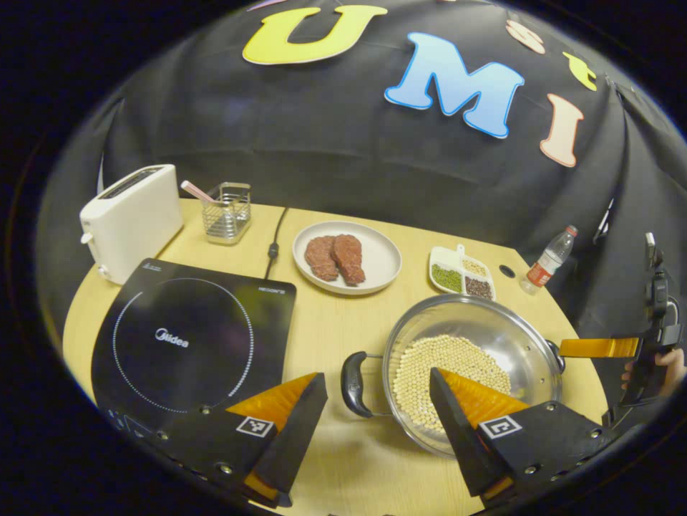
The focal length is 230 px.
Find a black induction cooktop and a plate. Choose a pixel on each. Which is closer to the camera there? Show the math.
Black induction cooktop: pixel (196, 332), depth: about 20.0 cm
Plate: pixel (381, 266), depth: about 45.8 cm
Comparison: 20.0 < 45.8
Answer: black induction cooktop
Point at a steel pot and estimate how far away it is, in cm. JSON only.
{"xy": [456, 314], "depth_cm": 33.1}
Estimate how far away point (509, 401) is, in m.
0.089
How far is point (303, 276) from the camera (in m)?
0.391
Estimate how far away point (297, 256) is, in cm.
40.6
